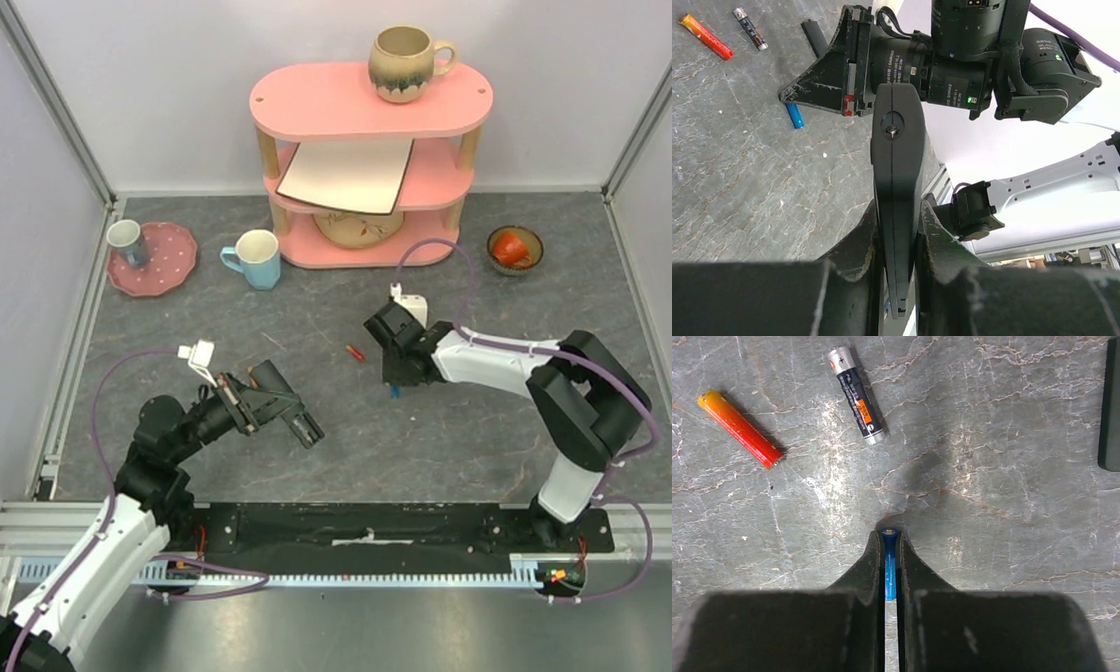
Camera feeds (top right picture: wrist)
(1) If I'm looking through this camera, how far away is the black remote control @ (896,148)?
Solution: about 76 millimetres
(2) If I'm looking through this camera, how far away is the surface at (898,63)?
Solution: about 276 millimetres
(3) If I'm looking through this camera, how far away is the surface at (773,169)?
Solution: about 303 millimetres
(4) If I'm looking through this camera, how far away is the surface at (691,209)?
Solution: about 224 millimetres
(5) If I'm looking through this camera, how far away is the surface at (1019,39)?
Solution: about 243 millimetres
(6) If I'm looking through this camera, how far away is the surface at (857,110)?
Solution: about 295 millimetres
